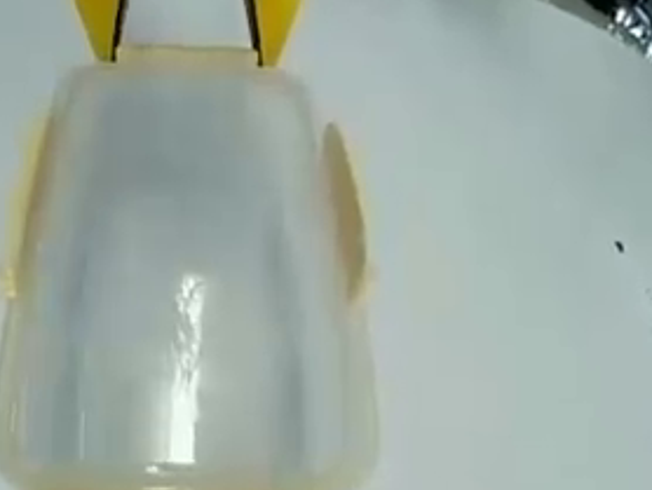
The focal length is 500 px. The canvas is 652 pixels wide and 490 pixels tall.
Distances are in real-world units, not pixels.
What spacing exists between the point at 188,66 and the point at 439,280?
0.606ft

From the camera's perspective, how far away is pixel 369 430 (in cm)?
21.8

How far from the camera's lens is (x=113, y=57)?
191 mm

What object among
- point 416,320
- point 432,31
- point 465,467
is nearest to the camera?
point 465,467

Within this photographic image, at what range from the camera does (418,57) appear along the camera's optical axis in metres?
0.438

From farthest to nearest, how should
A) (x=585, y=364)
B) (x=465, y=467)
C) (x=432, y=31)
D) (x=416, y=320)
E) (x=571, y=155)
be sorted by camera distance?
(x=432, y=31)
(x=571, y=155)
(x=585, y=364)
(x=416, y=320)
(x=465, y=467)

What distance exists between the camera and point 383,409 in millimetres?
237

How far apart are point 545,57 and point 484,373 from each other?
45.9cm

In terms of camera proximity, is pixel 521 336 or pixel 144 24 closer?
pixel 521 336

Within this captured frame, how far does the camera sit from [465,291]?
29.5 centimetres

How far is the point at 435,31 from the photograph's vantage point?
483mm

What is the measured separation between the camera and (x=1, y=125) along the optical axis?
0.854ft

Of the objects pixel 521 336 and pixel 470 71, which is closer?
pixel 521 336

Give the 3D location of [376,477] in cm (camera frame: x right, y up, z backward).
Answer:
(2.9, -10.8, -21.7)

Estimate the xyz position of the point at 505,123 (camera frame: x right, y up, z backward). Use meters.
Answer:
(0.168, 0.108, -0.421)

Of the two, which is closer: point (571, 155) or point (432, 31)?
point (571, 155)

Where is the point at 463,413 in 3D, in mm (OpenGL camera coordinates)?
(78, -87, -251)

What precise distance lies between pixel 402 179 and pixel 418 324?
106 millimetres

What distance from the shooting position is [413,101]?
0.390 meters

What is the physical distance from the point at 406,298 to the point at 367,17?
1.012ft

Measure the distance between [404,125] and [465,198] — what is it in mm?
72

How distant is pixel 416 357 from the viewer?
259mm

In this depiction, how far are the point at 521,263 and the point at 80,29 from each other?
375 mm
